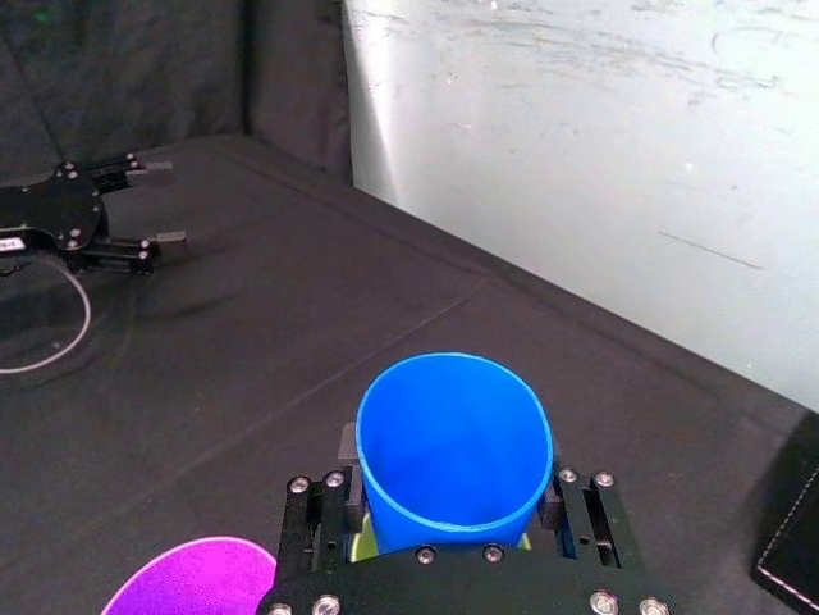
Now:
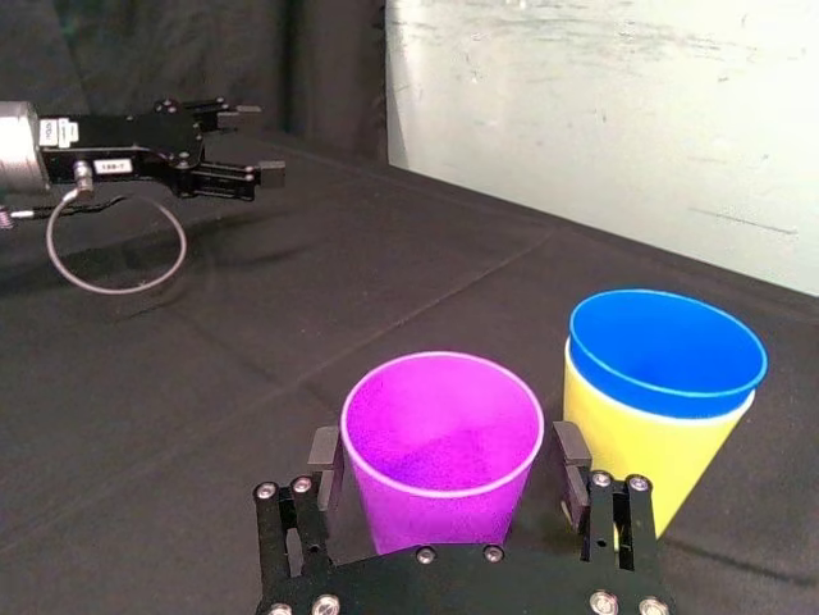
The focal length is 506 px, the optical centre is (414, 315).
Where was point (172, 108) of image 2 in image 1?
[72, 172]
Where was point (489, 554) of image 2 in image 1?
on the gripper
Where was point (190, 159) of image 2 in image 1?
[81, 237]
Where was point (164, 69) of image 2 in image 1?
[120, 78]
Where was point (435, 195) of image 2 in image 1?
[381, 226]
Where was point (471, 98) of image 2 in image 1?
[446, 98]
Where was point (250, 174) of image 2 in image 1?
[144, 251]
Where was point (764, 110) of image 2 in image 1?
[733, 138]
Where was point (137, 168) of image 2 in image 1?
[30, 244]
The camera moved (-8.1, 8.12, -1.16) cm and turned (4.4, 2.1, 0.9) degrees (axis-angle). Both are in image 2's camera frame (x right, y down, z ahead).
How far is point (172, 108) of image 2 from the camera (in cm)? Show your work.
In image 1: (72, 172)
Lens distortion: small
Corrected for the turn = (72, 172) rotated by (-4.4, -2.1, -0.9) degrees = (49, 216)
Parallax in x = 49 - 172 = -123 px
Pixels from centre = 49 - 414 = -365 px
Depth = (focal length * move right - pixels from centre * move ahead) / parallax = (506 * (-8.1) - (-365) * (-1.16)) / (-123) = (-4098.6 - 423.4) / (-123) = -4522 / (-123) = 36.8 cm
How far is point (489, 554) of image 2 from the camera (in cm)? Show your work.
In image 1: it moves with the camera, so can't triangulate
Depth: about 12.2 cm
